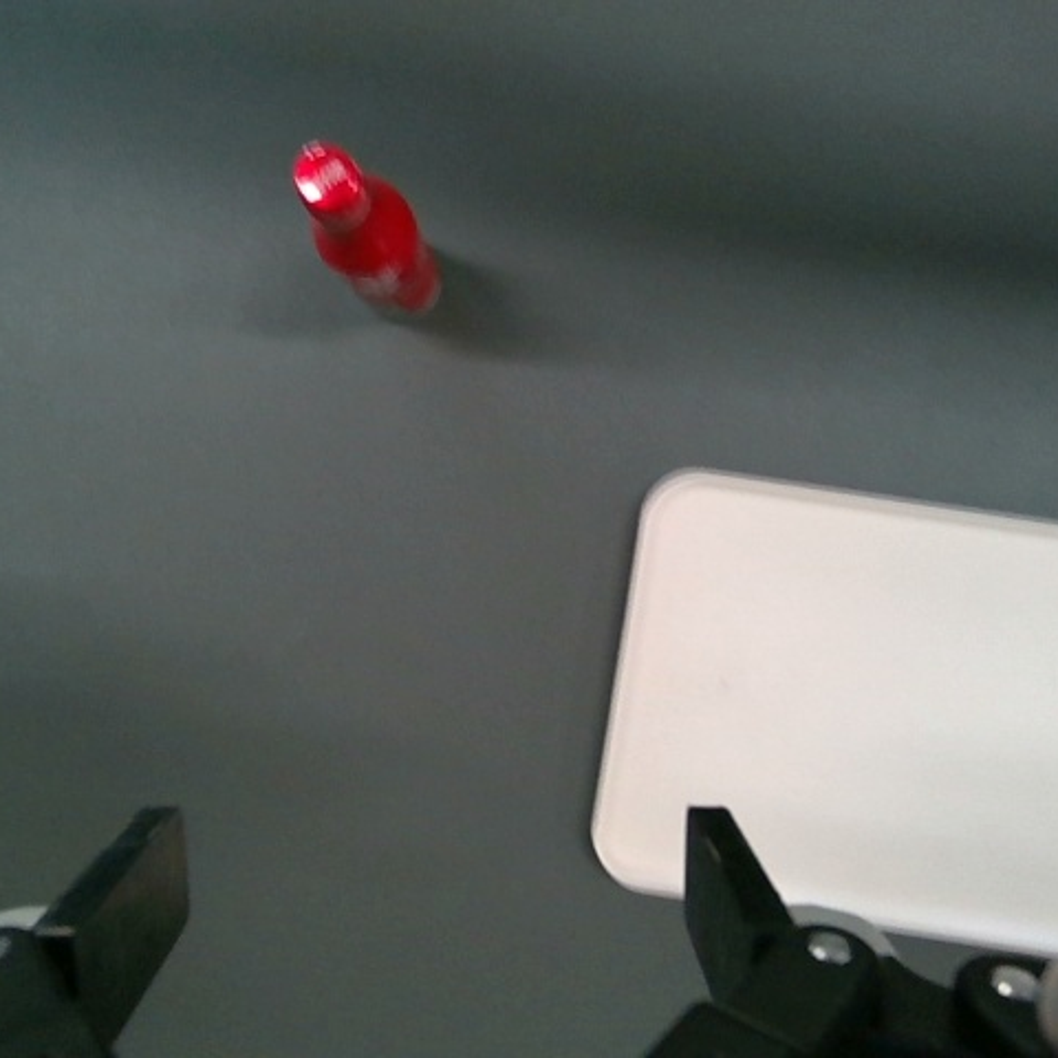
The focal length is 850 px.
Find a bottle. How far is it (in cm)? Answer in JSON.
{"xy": [369, 241], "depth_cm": 39.7}
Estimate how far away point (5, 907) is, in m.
0.567
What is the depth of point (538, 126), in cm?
51.8
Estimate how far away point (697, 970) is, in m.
0.553
